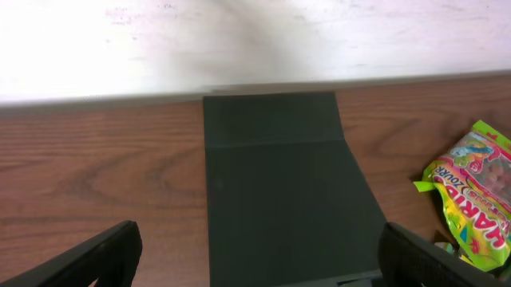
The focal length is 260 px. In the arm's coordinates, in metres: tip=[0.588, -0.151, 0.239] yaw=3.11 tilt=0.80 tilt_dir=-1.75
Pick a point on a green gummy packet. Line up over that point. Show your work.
Green gummy packet: pixel (471, 198)
Going straight down, the gripper lands at: (227, 233)
Offset right in the image ≈ 0.317 m
Offset up in the image ≈ 0.046 m
Image right, in the arm's axes = (cos(yaw), sin(yaw)) = (cos(3.11), sin(3.11)) = (-1.000, 0.032)
Image up, in the arm's axes = (-sin(yaw), cos(yaw)) = (-0.032, -1.000)
Move = offset right × image right + offset up × image up = 0.317 × (-1.000, 0.032) + 0.046 × (-0.032, -1.000) = (-0.318, -0.036) m
New position = tip + move = (0.588, -0.151) + (-0.318, -0.036) = (0.270, -0.187) m
Distance to move = √((-0.318)² + (-0.036)²) = 0.320 m
Lined up before moving (within 0.02 m)? 0.320 ≥ 0.02, so no
